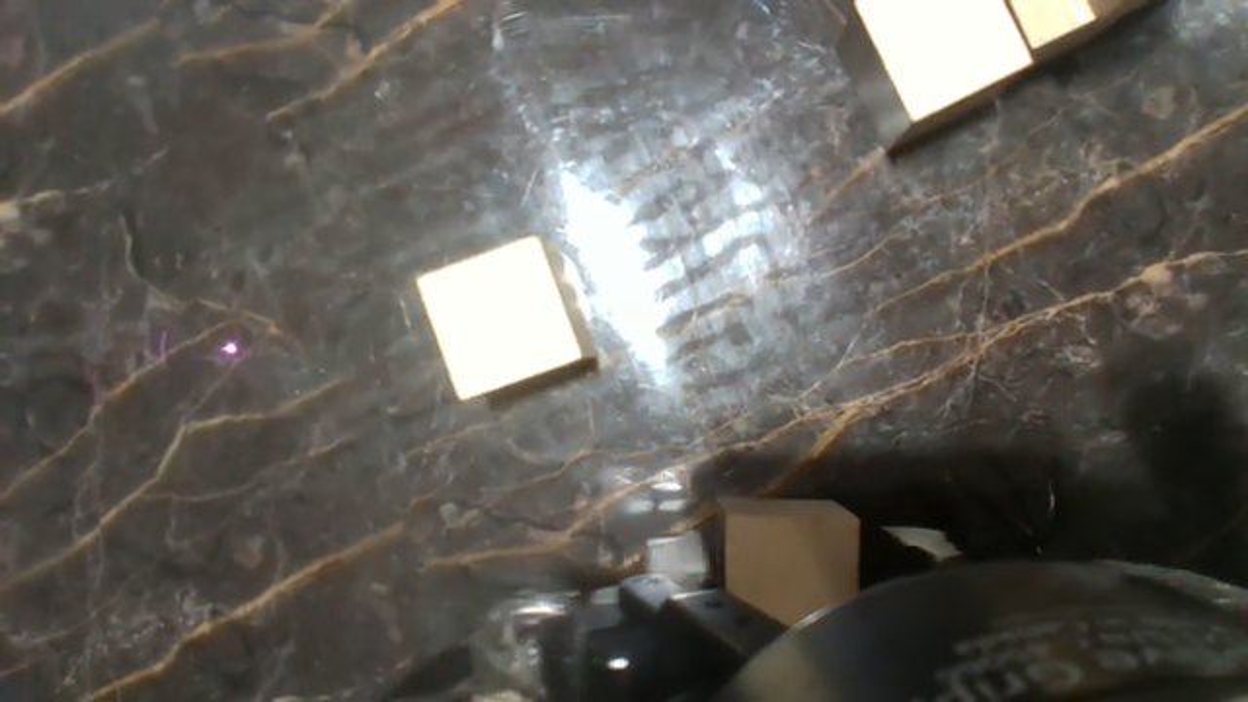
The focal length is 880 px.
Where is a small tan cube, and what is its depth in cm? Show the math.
Location: (500, 299)
Edges: (486, 252), (531, 376)
Size in pixels = √((531 - 486)² + (376 - 252)²) = 132 px
Actual size ≈ 3.0 cm
Depth = focal length · actual size / size in pixels = 880 · 3.0 / 132 = 20.0 cm
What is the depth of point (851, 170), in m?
0.225
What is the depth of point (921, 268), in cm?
22.4
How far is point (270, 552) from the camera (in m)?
0.230
